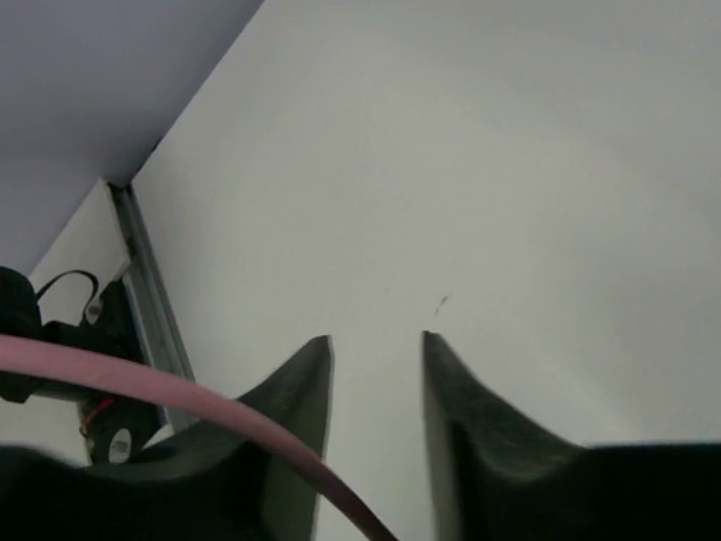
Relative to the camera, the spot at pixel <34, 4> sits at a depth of 22.5 inches.
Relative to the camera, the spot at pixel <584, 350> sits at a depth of 9.6 inches.
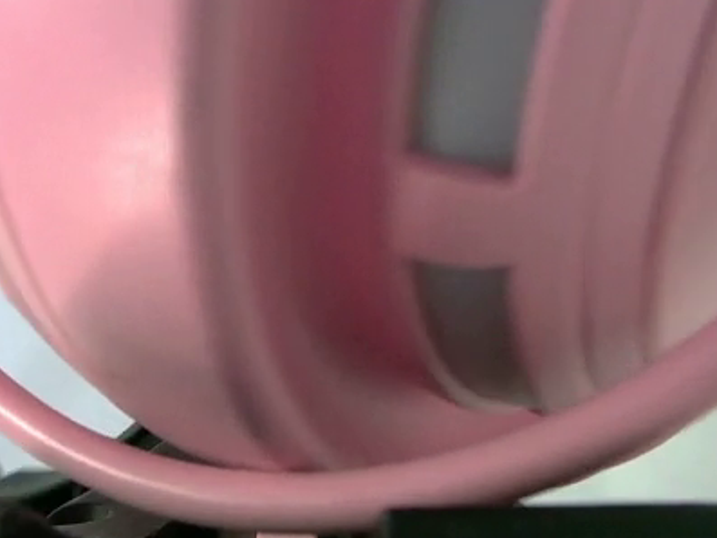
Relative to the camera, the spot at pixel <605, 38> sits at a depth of 2.9 inches.
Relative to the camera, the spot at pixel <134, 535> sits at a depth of 2.4 inches.
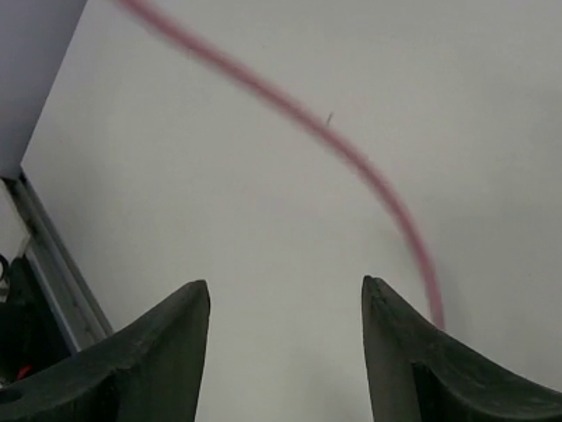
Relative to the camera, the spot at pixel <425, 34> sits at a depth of 9.4 inches.
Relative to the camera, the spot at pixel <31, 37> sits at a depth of 25.2 inches.
